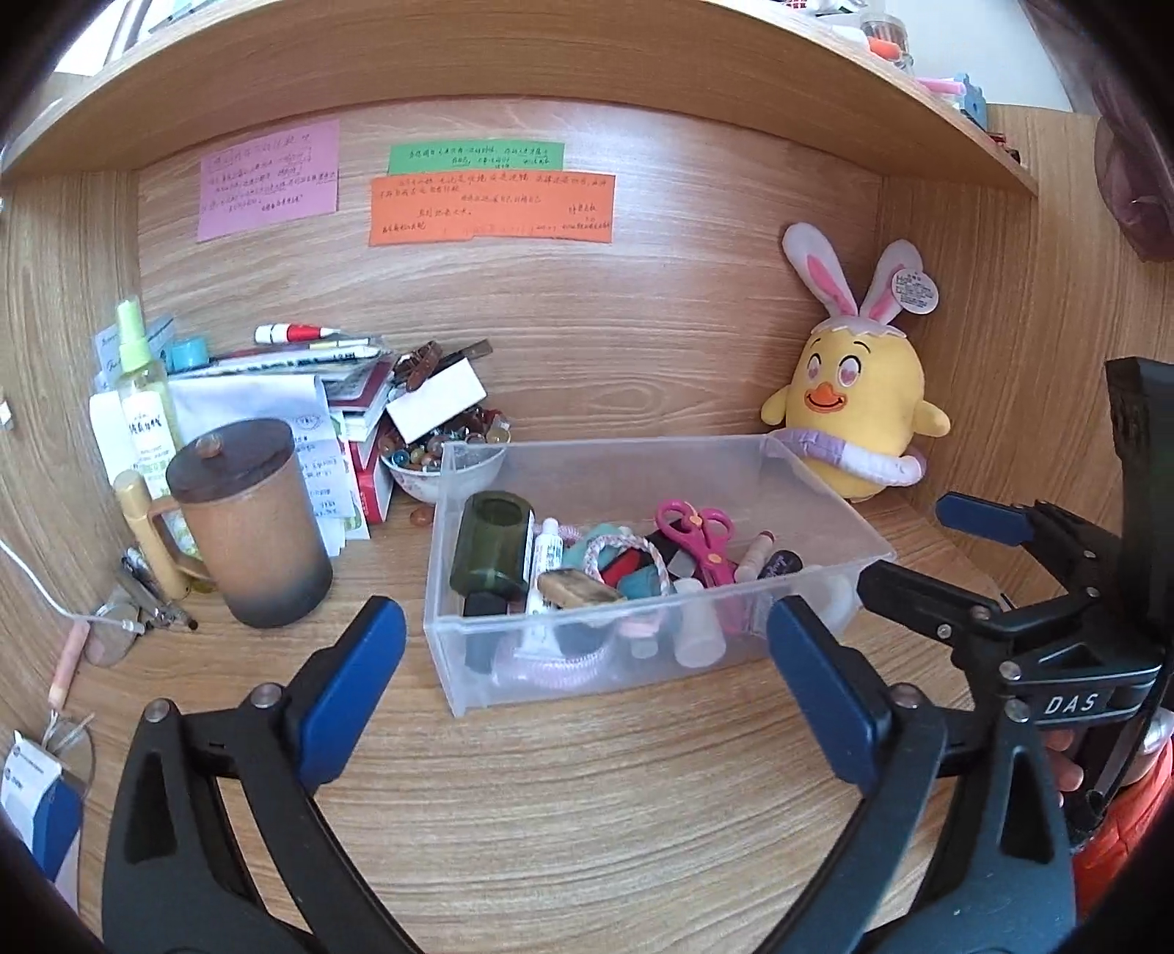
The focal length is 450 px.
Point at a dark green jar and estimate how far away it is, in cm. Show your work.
Location: (491, 561)
Edge pixels: (457, 541), (531, 548)
Size in the image = √((531 − 457)² + (548 − 541)²) = 74 px
True size ≈ 3.9 cm
Distance from the camera = focal length × true size ÷ size in the image = 450 × 3.9 ÷ 74 = 23.7 cm
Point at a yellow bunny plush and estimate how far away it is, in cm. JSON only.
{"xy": [853, 405], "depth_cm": 34.6}
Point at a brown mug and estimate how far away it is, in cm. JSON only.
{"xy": [238, 488], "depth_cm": 18.4}
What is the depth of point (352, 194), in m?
0.284
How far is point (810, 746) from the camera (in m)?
0.190
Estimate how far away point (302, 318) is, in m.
0.325
